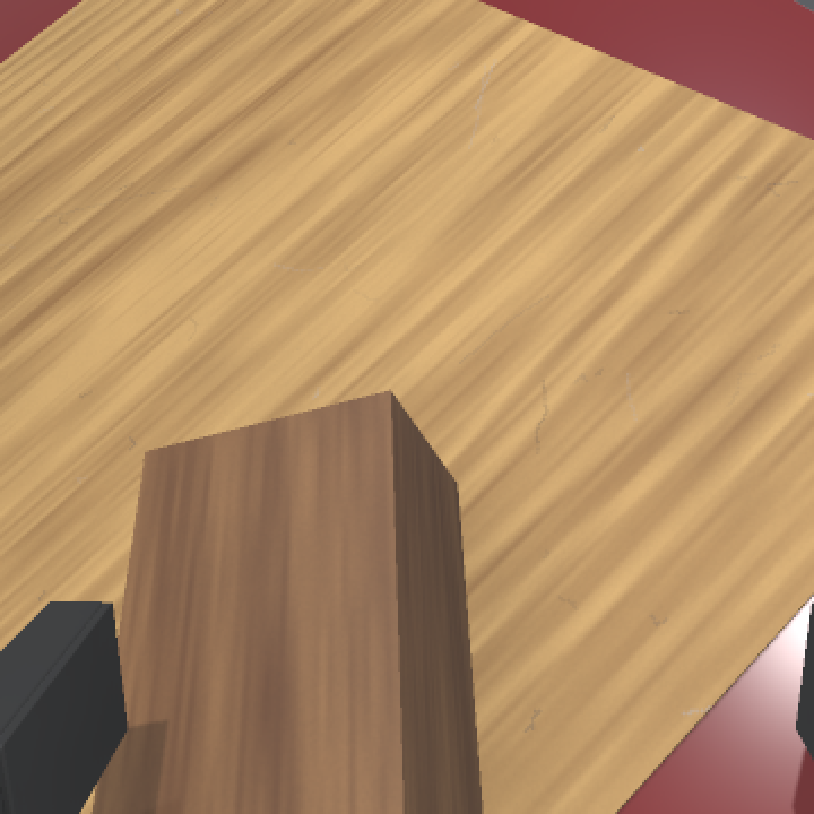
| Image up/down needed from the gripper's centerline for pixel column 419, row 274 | Up. |
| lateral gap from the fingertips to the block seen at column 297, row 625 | Left by 2.6cm. |
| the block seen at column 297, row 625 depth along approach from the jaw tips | 1.5cm. |
